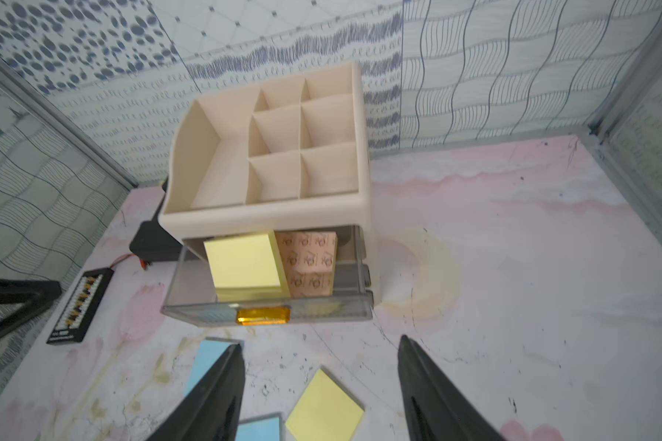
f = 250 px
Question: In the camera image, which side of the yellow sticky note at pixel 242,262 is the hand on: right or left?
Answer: Right.

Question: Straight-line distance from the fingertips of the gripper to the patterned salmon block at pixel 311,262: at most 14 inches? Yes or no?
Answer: Yes.

